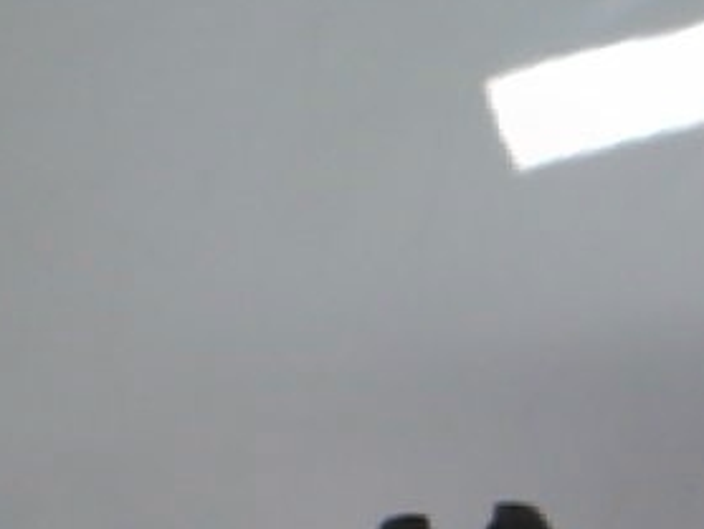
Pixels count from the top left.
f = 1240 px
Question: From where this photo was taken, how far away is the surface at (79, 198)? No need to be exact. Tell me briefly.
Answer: About 344 millimetres from the camera.

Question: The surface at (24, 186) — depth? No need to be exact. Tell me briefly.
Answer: Maybe 351 millimetres.

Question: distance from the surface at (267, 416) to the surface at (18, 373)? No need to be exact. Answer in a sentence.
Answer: My estimate is 72 millimetres.

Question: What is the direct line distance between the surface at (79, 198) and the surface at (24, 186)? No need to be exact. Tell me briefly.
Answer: About 18 millimetres.

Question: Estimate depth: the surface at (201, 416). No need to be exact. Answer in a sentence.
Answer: Its depth is about 313 millimetres.

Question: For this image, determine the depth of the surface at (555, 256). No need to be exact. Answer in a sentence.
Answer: It's roughly 293 millimetres from the lens.

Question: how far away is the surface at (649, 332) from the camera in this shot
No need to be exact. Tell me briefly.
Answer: Roughly 281 millimetres.

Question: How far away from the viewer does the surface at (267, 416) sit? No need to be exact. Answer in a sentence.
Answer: I'd say 308 millimetres.

